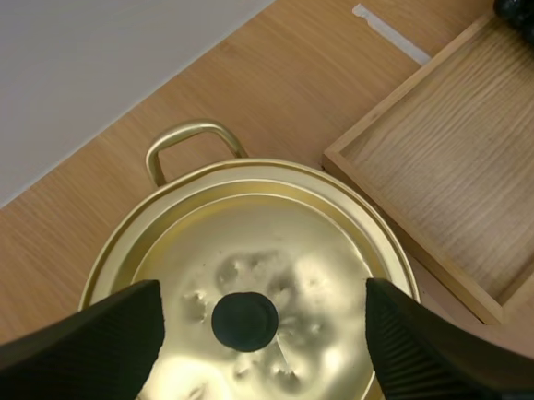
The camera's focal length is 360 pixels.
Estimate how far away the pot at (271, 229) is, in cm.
18.1
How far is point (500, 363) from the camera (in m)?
0.062
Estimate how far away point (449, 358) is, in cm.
6.4
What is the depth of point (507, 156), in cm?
26.5
